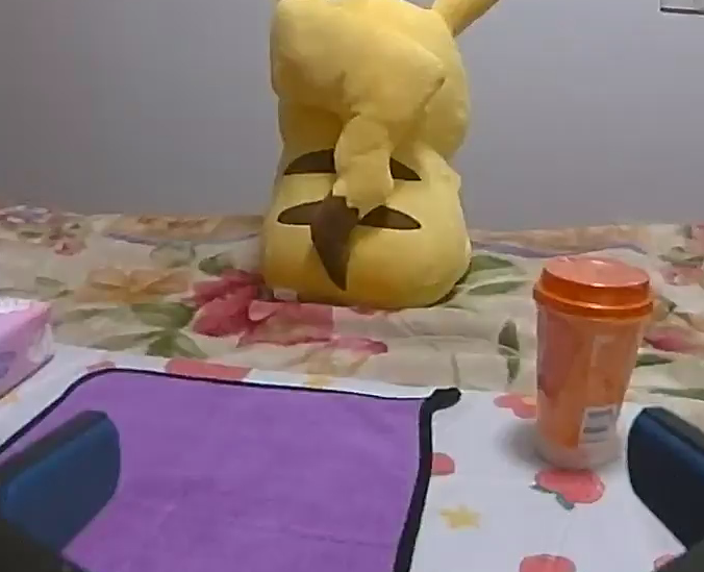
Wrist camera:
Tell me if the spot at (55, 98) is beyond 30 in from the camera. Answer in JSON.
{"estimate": true}

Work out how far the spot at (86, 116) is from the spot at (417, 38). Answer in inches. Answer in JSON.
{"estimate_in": 54.8}

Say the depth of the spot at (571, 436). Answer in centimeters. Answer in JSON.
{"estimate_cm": 50.4}

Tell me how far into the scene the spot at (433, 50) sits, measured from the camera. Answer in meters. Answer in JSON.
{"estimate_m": 0.831}

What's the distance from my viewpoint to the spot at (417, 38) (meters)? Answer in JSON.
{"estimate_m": 0.819}

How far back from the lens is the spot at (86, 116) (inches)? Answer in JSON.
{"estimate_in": 76.9}

